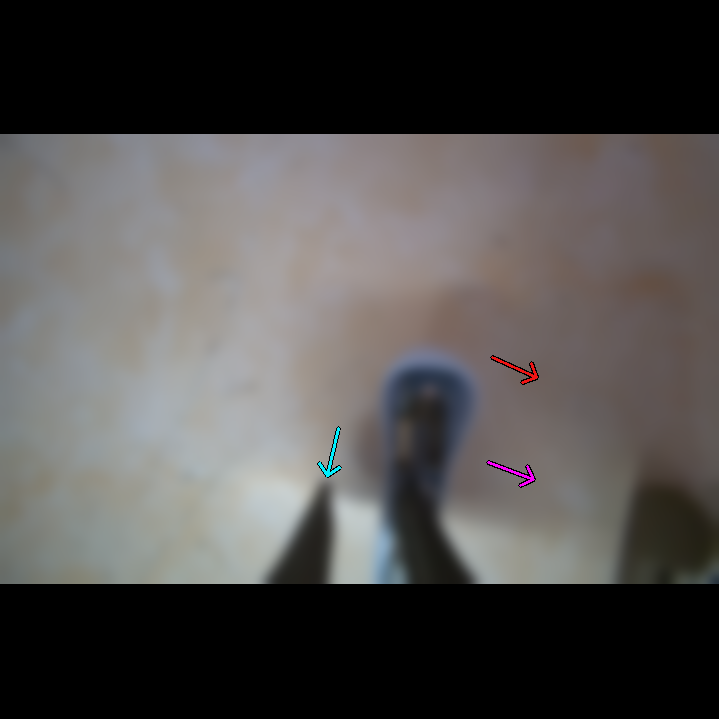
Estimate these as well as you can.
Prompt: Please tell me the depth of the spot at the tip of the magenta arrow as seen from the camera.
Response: Somewhere near 107 millimeters.

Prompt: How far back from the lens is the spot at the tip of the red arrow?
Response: About 105 millimeters.

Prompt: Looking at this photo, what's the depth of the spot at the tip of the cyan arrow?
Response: That's 117 millimeters.

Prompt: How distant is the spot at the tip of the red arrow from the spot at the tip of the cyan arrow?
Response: Roughly 100 millimeters in a straight line.

